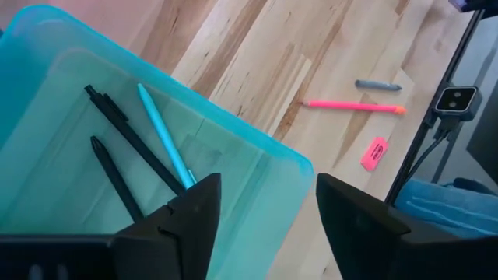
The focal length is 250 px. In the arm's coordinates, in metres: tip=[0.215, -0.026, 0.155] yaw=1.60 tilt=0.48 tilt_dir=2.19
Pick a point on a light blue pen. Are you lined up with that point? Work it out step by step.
Light blue pen: at (184, 172)
Going straight down, the gripper lands at: (196, 147)
Error right in the picture ≈ -0.015 m
Error up in the picture ≈ -0.024 m
Picture right, in the arm's axes = (cos(yaw), sin(yaw)) = (cos(1.60), sin(1.60)) = (-0.029, 1.000)
Picture up, in the arm's axes = (-sin(yaw), cos(yaw)) = (-1.000, -0.029)
Move = error right × picture right + error up × picture up = -0.015 × (-0.029, 1.000) + (-0.024) × (-1.000, -0.029) = (0.024, -0.014) m
New position = tip + move = (0.215, -0.026) + (0.024, -0.014) = (0.239, -0.040) m
Distance to move = √(0.024² + (-0.014)²) = 0.028 m
Lined up (within 0.02 m)? 0.028 ≥ 0.02, so no
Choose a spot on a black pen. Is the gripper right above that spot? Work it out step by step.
Black pen: at (103, 101)
Going straight down, the gripper lands at: (196, 147)
Error right in the picture ≈ -0.085 m
Error up in the picture ≈ 0.046 m
Picture right, in the arm's axes = (cos(yaw), sin(yaw)) = (cos(1.60), sin(1.60)) = (-0.029, 1.000)
Picture up, in the arm's axes = (-sin(yaw), cos(yaw)) = (-1.000, -0.029)
Move = error right × picture right + error up × picture up = -0.085 × (-0.029, 1.000) + 0.046 × (-1.000, -0.029) = (-0.044, -0.086) m
New position = tip + move = (0.215, -0.026) + (-0.044, -0.086) = (0.171, -0.112) m
Distance to move = √((-0.044)² + (-0.086)²) = 0.097 m
Lined up (within 0.02 m)? 0.097 ≥ 0.02, so no
